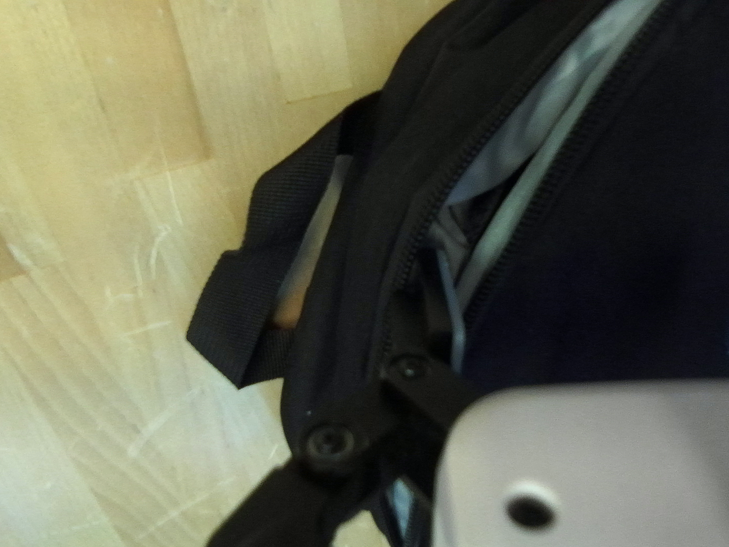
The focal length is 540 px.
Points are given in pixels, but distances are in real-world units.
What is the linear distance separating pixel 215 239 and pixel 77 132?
0.181 ft

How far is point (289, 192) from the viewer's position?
0.623 ft

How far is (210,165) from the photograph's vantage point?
18.6 cm

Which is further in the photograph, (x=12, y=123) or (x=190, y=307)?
(x=190, y=307)

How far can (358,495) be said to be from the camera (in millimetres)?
98

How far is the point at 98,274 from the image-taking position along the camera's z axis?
7.23 inches

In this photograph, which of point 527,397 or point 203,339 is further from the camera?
point 203,339

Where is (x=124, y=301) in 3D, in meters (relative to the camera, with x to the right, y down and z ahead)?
(-0.085, 0.010, 0.191)

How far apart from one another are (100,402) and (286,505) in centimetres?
14.3

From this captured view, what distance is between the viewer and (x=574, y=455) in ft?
0.229

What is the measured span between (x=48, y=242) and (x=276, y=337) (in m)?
0.087

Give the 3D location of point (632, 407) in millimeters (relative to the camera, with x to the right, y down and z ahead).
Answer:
(38, 19, 76)

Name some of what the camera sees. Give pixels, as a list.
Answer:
- backpack (631, 224)

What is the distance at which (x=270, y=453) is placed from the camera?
0.251m

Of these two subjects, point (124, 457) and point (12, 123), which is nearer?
point (12, 123)

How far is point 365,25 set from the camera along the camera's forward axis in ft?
0.627

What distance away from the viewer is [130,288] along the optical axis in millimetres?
190

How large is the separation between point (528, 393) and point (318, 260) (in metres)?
0.140
